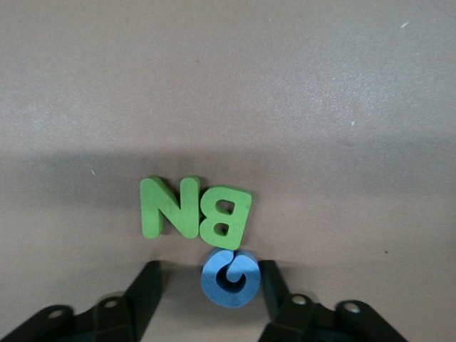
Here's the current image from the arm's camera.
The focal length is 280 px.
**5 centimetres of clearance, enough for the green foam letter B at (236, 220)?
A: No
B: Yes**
B

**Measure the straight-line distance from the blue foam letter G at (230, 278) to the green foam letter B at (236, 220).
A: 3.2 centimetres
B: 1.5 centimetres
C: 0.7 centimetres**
A

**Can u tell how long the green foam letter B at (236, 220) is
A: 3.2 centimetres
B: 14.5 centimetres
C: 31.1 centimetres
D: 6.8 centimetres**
A

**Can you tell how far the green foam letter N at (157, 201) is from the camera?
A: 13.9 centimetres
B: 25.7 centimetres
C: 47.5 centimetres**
A

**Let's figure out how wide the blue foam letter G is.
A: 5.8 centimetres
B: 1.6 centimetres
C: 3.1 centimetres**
C

